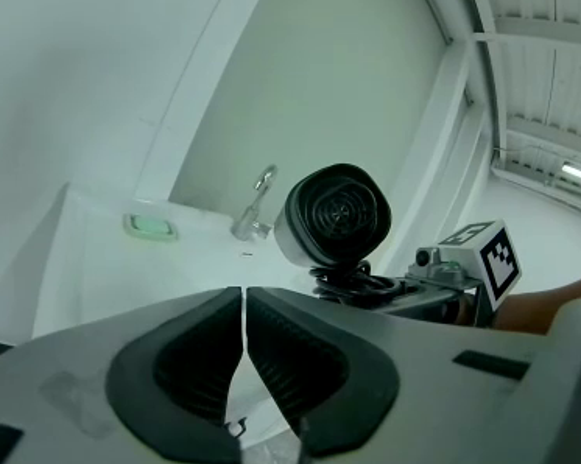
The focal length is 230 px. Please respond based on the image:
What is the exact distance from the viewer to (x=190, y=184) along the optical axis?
2.414 ft

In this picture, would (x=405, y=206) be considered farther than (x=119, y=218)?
Yes

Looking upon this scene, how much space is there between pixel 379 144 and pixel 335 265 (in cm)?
140.2

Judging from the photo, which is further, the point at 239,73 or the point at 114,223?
the point at 239,73

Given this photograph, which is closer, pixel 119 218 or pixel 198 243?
pixel 119 218

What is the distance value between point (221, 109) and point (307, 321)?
750 mm

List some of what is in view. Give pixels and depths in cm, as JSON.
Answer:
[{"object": "dryer", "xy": [335, 215], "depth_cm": 16.7}]

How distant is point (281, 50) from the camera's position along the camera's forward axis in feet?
2.215

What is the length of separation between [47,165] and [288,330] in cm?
61.9

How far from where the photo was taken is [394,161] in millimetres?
1597

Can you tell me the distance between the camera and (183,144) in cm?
52.3

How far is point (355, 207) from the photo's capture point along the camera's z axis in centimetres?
16.8

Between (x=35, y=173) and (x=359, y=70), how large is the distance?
4.284 feet

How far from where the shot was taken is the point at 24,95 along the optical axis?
23.3 cm

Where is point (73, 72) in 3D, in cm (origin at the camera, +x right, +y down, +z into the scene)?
(-44.3, -31.4, 27.9)

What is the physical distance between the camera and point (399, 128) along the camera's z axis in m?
1.443

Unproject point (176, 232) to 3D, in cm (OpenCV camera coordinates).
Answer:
(-28.5, 1.1, 55.7)

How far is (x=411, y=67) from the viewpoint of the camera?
1.246 meters
